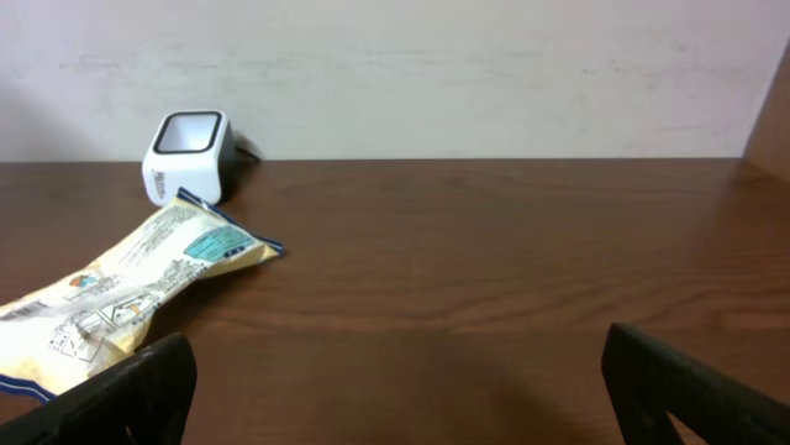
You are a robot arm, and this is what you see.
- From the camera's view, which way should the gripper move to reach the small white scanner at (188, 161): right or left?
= left
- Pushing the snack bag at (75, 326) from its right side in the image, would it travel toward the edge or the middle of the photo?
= the edge
